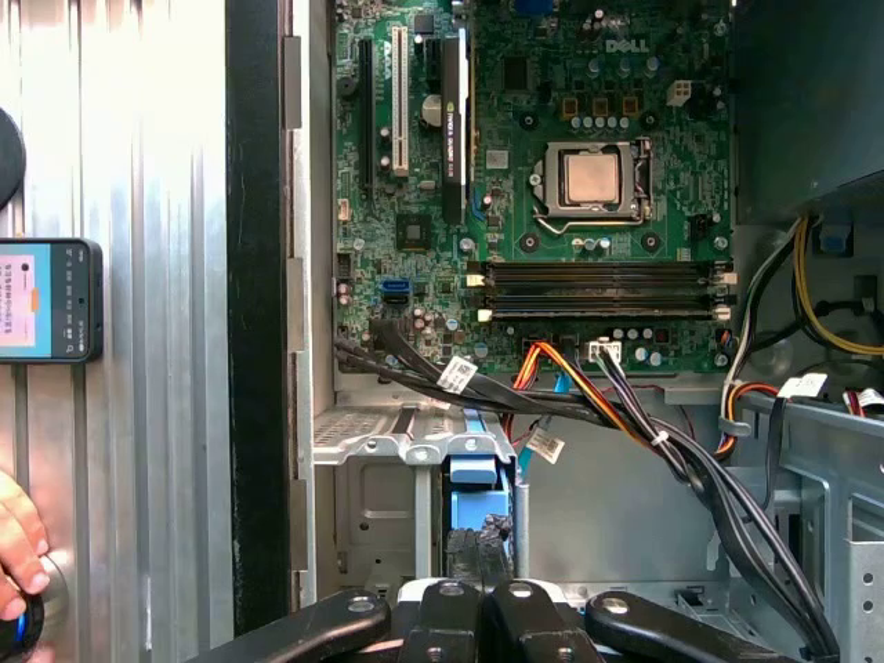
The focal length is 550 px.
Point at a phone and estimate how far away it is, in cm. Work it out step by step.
Location: (49, 300)
Edges: (52, 238), (52, 362)
Size in the image = 362 − 238 = 124 px
Physical size ≈ 7.9 cm
Distance = focal length × physical size ÷ size in the image = 550 × 7.9 ÷ 124 = 35.0 cm
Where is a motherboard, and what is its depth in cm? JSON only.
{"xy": [553, 152], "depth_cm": 33.2}
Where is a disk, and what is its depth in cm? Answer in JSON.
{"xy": [473, 470], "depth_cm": 19.2}
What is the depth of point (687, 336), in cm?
33.8
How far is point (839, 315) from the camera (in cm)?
34.5
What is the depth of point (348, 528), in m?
0.352
